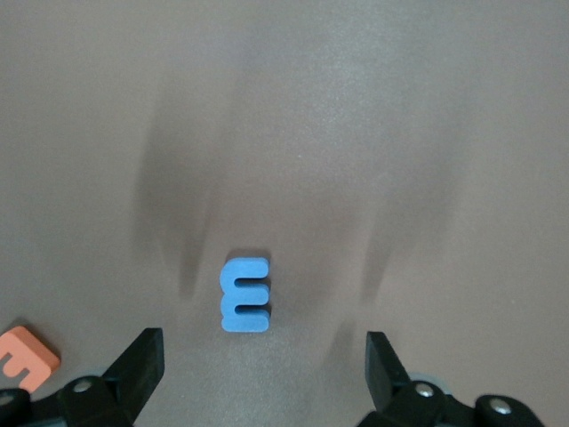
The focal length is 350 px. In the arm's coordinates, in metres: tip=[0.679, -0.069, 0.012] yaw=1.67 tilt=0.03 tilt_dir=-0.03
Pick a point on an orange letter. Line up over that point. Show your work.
Orange letter: at (26, 358)
Where the gripper would land: (267, 330)
Gap right in the image ~ -0.124 m
Gap up in the image ~ -0.009 m
Image right, in the arm's axes = (cos(yaw), sin(yaw)) = (cos(1.67), sin(1.67)) = (-0.099, 0.995)
Image up, in the arm's axes = (-sin(yaw), cos(yaw)) = (-0.995, -0.099)
Move = gap right * image right + gap up * image up = -0.124 * (-0.099, 0.995) + (-0.009) * (-0.995, -0.099) = (0.021, -0.122) m
New position = tip + move = (0.679, -0.069) + (0.021, -0.122) = (0.700, -0.191) m
Length of the move = sqrt(0.021**2 + (-0.122)**2) = 0.124 m
Lined up to begin with (within 0.02 m)? 0.124 >= 0.02, so no
